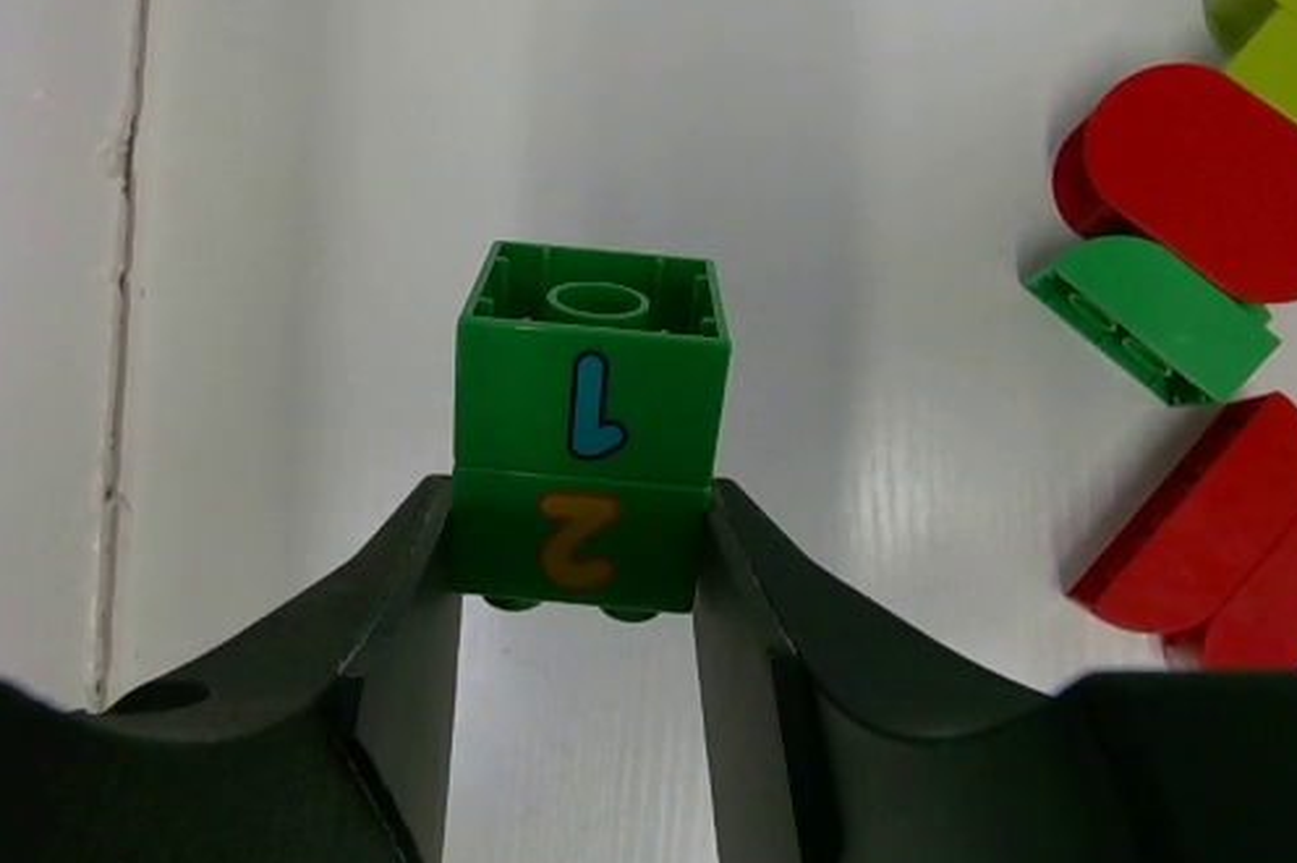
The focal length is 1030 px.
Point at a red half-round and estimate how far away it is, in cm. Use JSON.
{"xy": [1191, 163], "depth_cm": 22.7}
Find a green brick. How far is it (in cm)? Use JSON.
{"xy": [639, 560], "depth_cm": 13.1}
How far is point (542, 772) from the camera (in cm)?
27.6
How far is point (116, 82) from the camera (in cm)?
31.0
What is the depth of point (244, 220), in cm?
30.3
